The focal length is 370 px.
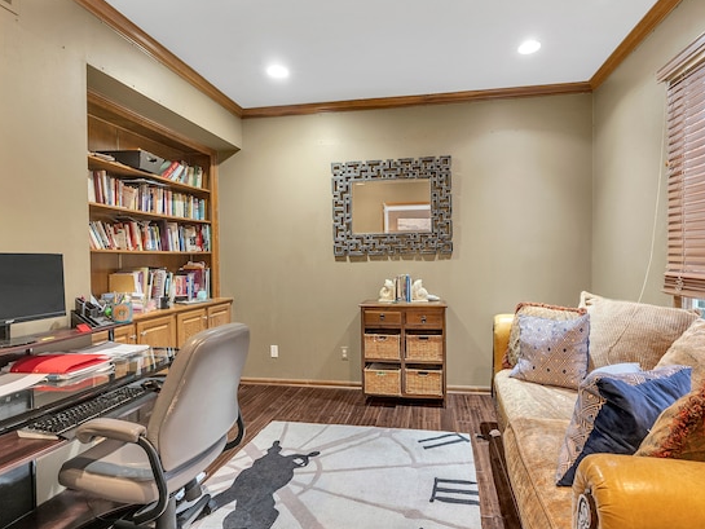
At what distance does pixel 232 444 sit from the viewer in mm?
1654

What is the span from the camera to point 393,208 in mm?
3412

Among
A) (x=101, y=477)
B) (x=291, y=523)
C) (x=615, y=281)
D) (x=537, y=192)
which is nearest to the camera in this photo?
(x=101, y=477)

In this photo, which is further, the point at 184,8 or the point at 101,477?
the point at 184,8

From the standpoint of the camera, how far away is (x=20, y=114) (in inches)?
73.7

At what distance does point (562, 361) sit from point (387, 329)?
4.60 ft

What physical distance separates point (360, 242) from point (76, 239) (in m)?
2.08

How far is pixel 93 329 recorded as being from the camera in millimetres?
1984

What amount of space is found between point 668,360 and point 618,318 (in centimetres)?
54

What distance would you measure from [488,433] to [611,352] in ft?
3.39

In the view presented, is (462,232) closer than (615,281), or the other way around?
(615,281)

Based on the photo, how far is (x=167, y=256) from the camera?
3525 millimetres

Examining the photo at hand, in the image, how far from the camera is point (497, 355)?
2.56 metres

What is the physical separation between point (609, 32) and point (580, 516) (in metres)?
2.86

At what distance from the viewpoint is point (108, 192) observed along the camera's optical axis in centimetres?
267

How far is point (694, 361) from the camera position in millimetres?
1363

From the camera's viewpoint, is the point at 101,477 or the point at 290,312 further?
the point at 290,312

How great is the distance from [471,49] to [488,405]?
2761mm

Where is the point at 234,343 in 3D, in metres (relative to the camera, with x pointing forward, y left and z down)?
(1.41, 0.44, 0.30)

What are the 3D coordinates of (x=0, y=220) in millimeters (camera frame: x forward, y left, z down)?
(1789, 1596, -199)

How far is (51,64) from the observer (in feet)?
6.59

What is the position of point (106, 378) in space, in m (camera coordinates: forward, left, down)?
(1.59, 1.01, 0.47)

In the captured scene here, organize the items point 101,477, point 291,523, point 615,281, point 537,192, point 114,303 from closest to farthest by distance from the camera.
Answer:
point 101,477, point 291,523, point 114,303, point 615,281, point 537,192
